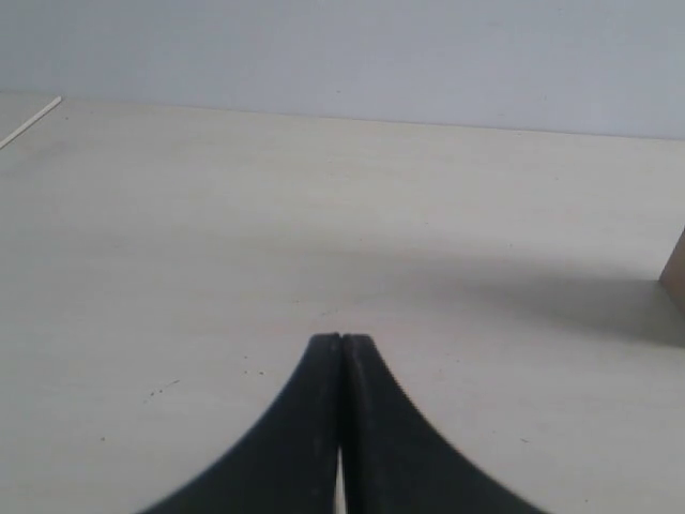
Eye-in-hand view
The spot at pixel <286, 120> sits 64cm from the camera.
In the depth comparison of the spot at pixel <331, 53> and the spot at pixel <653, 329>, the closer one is the spot at pixel <653, 329>.
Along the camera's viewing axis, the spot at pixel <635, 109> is 64cm out.
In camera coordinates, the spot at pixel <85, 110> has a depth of 63cm.
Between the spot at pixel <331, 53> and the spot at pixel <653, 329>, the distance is 43cm.
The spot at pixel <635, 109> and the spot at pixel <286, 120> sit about 42cm from each other.
